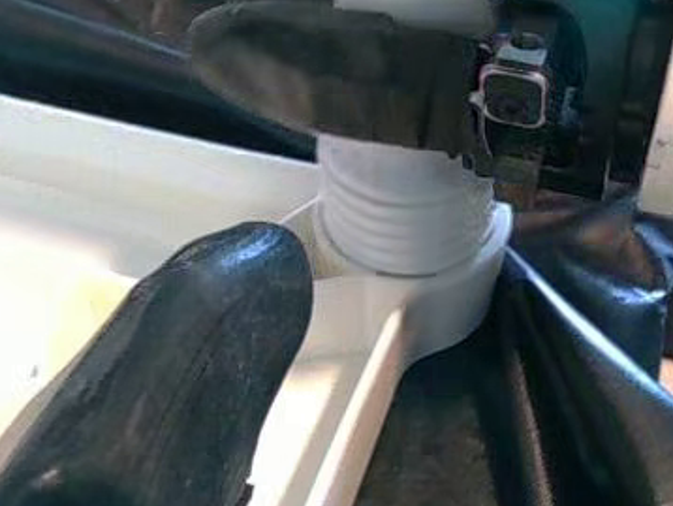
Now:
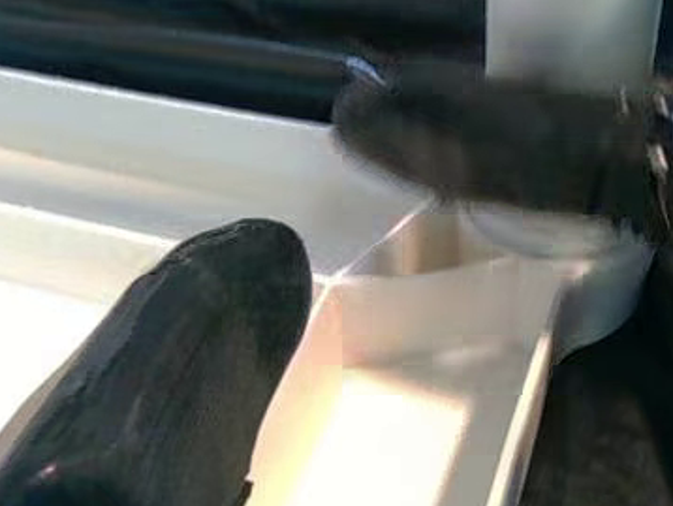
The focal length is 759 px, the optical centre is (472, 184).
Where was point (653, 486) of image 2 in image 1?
[477, 481]
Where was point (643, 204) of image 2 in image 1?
moved
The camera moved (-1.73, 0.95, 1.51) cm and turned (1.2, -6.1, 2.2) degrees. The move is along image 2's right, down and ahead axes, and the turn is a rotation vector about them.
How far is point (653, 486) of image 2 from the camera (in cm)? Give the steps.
Same point in image 1: (477, 481)
Lens distortion: small
Without the rotation = (477, 481) rotated by (-1.2, 6.1, -2.2) degrees = (570, 500)
Shift in x = 570 - 653 = -83 px
Pixels from centre = 570 - 472 = 98 px
Depth = (focal length * move right - pixels from centre * move ahead) / shift = (759 * (-1.73) - 98 * 1.51) / (-83) = (-1313.07 - 147.98) / (-83) = -1461.05 / (-83) = 17.6 cm
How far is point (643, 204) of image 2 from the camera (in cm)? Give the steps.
Same point in image 1: it moved, so can't triangulate
Estimated depth ≈ 14.9 cm
